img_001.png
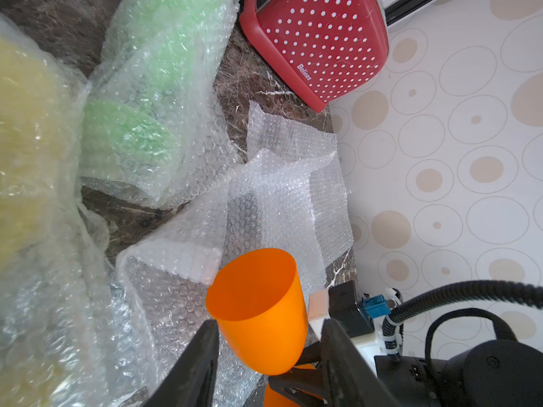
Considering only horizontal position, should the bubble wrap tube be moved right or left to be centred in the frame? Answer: right
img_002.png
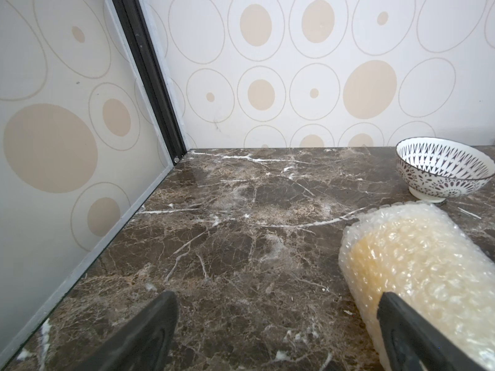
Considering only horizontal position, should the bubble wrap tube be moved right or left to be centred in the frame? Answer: left
